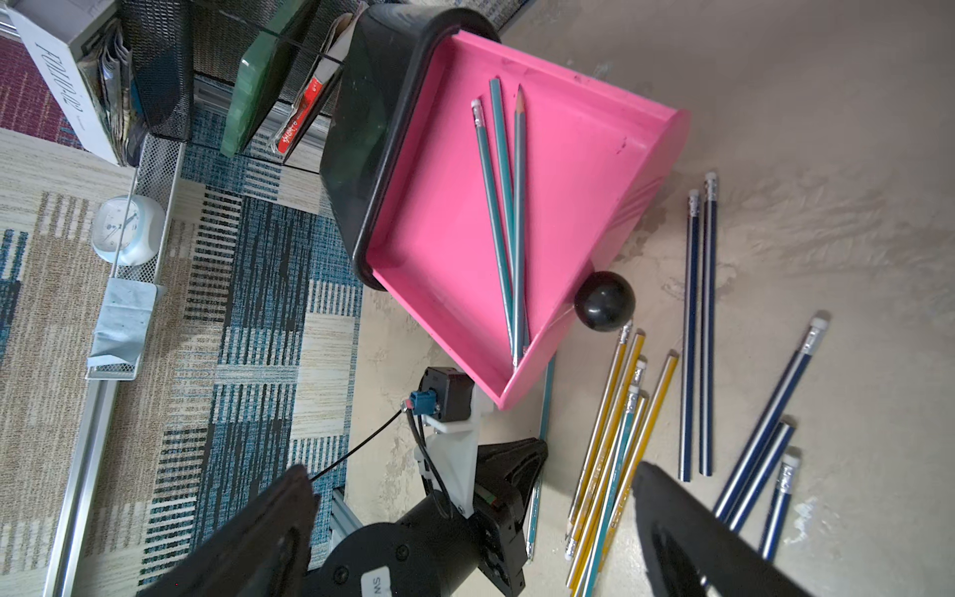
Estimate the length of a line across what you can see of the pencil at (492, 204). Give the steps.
Actual size ≈ 16.1 cm
Edges: (476, 99), (514, 338)
Size in the image = √((514 − 476)² + (338 − 99)²) = 242 px
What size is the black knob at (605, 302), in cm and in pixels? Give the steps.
Actual size ≈ 2.9 cm
Edges: (584, 281), (625, 322)
Size in the image = √((625 − 584)² + (322 − 281)²) = 58 px
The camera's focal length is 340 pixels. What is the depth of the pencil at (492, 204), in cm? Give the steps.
Depth = focal length × actual size / size in the image = 340 × 16.1 / 242 = 22.6 cm
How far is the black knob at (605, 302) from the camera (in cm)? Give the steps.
Depth = focal length × actual size / size in the image = 340 × 2.9 / 58 = 17.0 cm
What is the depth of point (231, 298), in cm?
67.4
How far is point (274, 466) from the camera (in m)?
0.699
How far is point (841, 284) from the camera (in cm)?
18.3
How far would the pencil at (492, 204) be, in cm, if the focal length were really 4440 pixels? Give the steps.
Depth = focal length × actual size / size in the image = 4440 × 16.1 / 242 = 295.4 cm
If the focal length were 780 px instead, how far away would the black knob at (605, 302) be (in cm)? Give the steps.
Depth = focal length × actual size / size in the image = 780 × 2.9 / 58 = 39.0 cm
